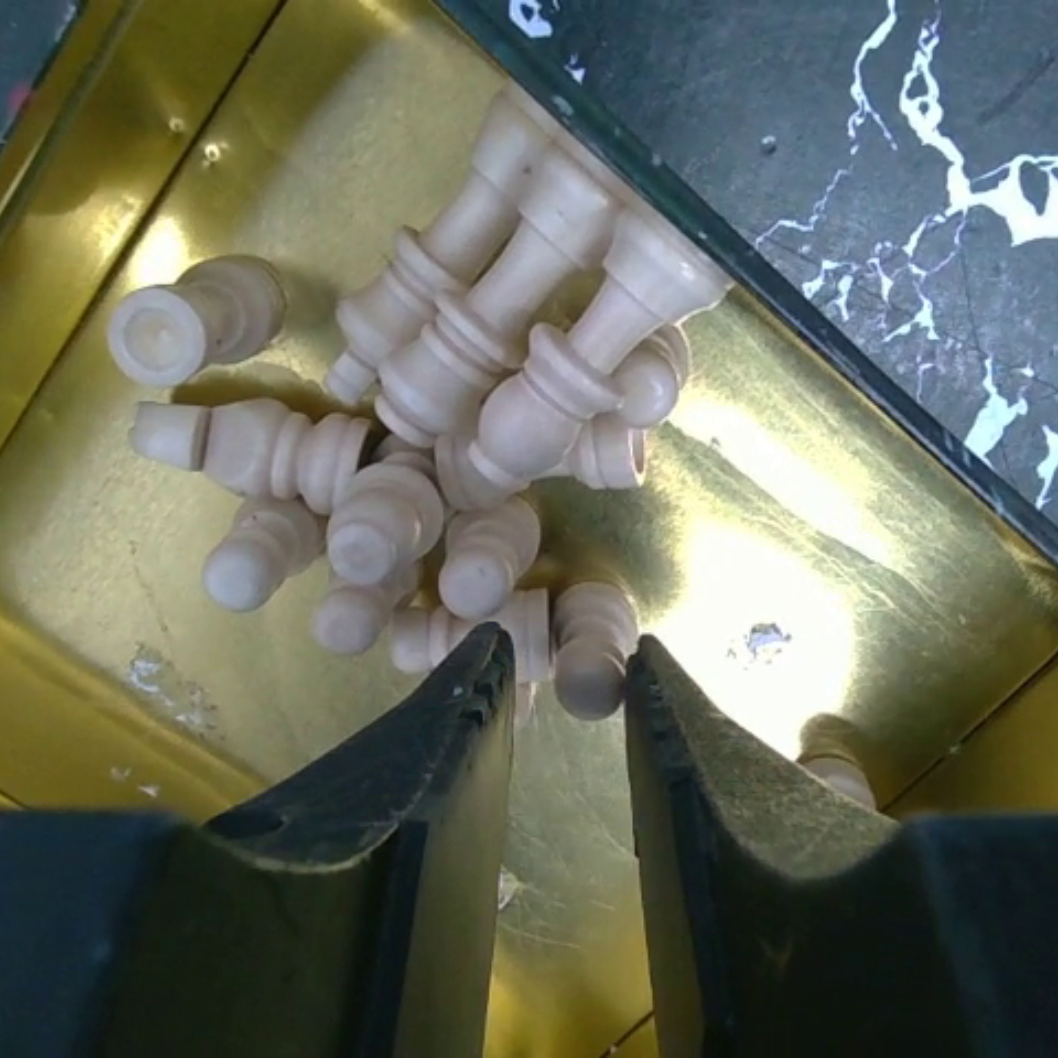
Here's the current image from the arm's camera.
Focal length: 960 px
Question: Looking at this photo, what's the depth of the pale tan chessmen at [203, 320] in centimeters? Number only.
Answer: 12.7

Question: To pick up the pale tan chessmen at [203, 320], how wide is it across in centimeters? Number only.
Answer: 1.2

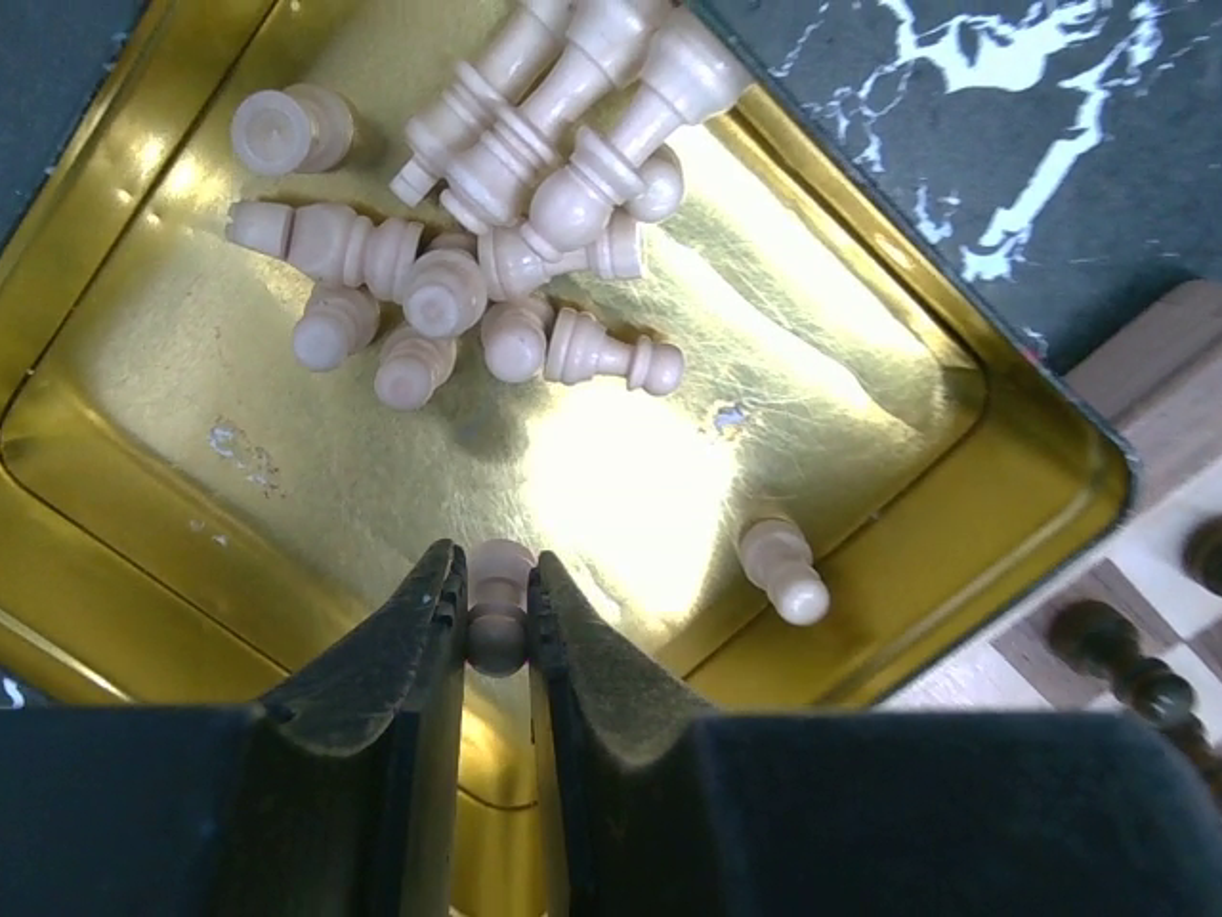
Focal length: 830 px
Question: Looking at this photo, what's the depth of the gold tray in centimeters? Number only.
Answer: 19.8

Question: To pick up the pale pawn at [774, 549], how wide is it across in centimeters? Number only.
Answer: 1.3

